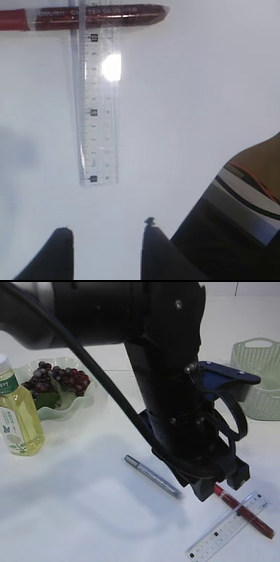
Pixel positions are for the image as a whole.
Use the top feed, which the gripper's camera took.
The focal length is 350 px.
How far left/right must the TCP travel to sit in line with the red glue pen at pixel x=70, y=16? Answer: Maybe 2.4 centimetres to the left.
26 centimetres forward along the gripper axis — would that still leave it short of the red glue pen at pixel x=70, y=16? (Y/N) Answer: N
